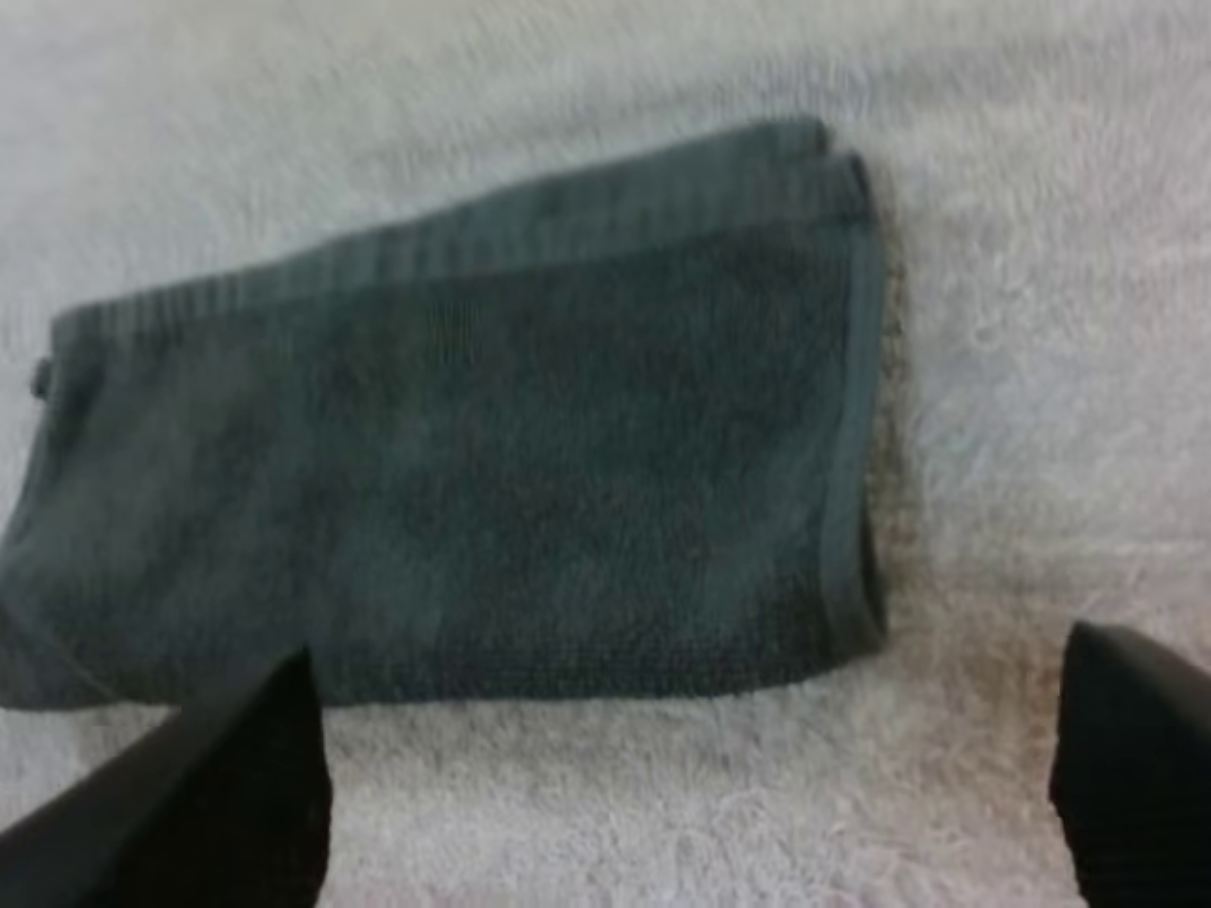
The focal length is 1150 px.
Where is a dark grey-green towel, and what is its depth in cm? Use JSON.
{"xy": [523, 443], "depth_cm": 30.2}
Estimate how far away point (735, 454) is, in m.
0.278
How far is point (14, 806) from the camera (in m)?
0.387
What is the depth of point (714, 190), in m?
0.300
